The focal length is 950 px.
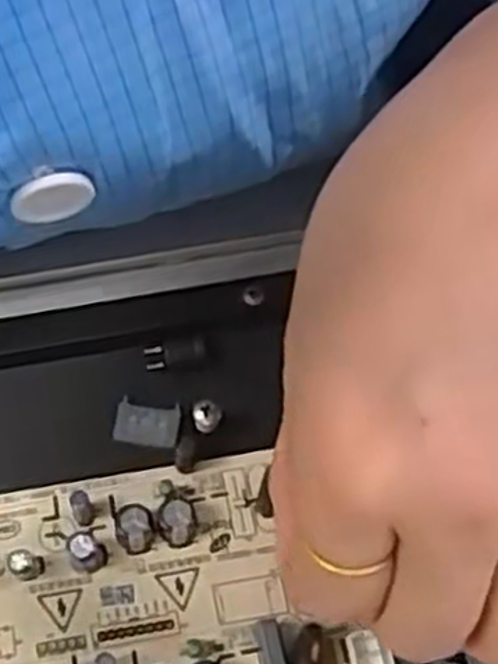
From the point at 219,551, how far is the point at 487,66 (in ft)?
0.454

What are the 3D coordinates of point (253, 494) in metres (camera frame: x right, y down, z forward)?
(0.001, 0.045, 0.264)

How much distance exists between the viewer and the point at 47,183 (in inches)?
8.56

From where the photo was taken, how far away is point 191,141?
0.735 feet

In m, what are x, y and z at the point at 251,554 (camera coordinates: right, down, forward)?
(0.000, 0.060, 0.256)

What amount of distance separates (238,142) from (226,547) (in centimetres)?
10.7

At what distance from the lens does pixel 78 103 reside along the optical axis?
20.2 cm

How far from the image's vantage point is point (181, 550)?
25.5 centimetres

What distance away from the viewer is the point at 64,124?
20.3 centimetres

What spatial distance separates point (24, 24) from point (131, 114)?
0.031 meters

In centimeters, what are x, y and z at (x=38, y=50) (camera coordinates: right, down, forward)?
(-4.3, -5.7, 19.4)

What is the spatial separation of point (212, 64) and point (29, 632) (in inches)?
5.86

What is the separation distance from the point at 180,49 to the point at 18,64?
3.5 cm

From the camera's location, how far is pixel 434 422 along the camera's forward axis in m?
0.167

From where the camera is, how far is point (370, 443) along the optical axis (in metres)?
0.167

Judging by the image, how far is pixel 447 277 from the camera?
0.174m

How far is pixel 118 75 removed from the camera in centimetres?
20.3
